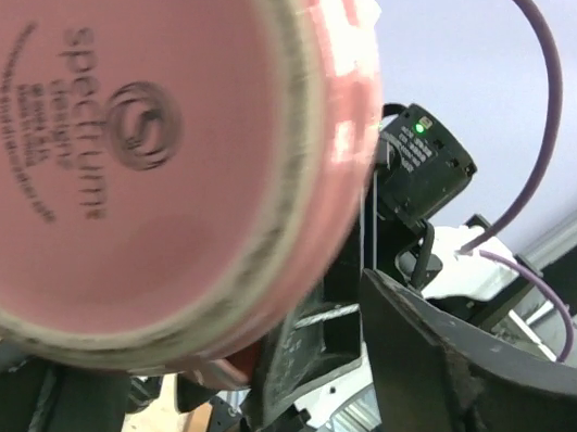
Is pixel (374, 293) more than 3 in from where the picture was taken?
yep
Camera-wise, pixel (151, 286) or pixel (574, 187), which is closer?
pixel (151, 286)
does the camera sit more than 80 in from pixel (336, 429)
nope
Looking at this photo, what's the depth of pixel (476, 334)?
3.8 in
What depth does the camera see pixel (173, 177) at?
2.4 in
